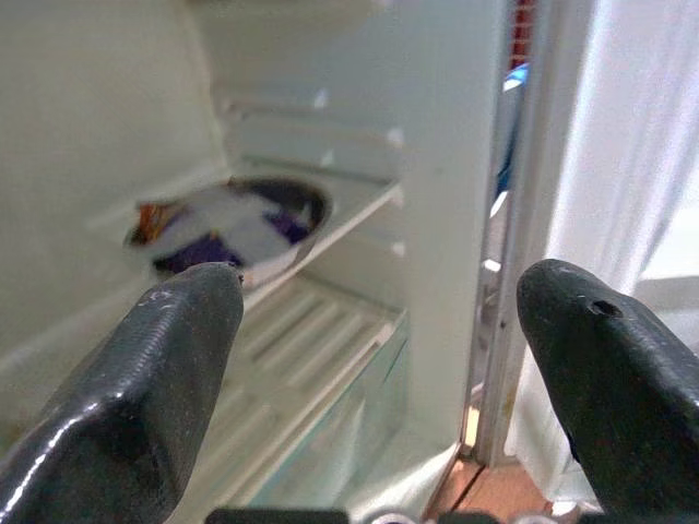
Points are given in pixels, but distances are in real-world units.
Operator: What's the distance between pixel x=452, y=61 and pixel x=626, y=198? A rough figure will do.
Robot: About 174 millimetres
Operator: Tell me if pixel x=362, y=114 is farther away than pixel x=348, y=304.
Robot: No
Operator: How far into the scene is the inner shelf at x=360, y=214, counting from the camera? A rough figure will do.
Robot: About 418 millimetres
